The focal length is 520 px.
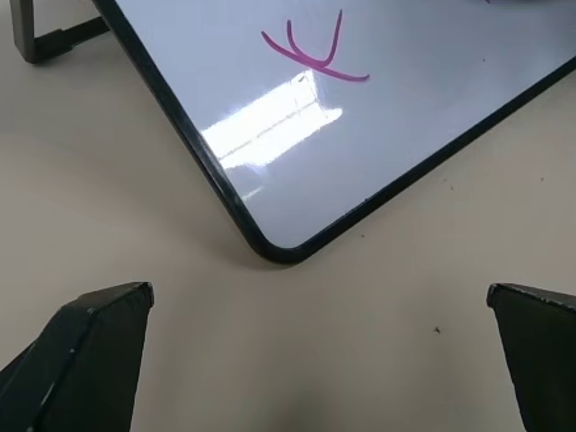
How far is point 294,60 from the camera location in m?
0.166

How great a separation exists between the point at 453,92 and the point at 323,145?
5.7 cm

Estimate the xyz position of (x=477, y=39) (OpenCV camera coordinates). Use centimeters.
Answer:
(7.0, -6.5, 19.6)

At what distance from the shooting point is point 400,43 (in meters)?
0.182

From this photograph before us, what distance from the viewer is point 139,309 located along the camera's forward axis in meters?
0.096

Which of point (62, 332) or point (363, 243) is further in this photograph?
point (363, 243)

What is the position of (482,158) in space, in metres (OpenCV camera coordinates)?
(0.070, -0.020, 0.187)

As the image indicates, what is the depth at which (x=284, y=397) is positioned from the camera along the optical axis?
127 millimetres

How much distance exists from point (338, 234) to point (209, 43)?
7.0 cm

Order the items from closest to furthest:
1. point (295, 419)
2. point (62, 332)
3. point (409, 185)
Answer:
point (62, 332)
point (295, 419)
point (409, 185)

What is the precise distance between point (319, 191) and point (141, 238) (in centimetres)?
5.8

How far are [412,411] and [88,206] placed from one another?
12.0 cm

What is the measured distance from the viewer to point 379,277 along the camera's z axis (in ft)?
0.510

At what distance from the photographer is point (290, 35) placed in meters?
0.167

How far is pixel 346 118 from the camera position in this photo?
16.9 centimetres

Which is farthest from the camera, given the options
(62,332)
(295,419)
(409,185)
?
(409,185)

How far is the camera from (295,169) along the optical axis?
0.524 feet

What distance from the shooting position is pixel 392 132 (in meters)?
0.174

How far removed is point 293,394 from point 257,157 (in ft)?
0.229

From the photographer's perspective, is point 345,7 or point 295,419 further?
point 345,7

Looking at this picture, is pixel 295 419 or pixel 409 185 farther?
pixel 409 185

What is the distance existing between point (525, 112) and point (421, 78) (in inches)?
1.94

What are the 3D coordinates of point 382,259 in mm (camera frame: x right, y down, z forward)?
(29, 14, 160)
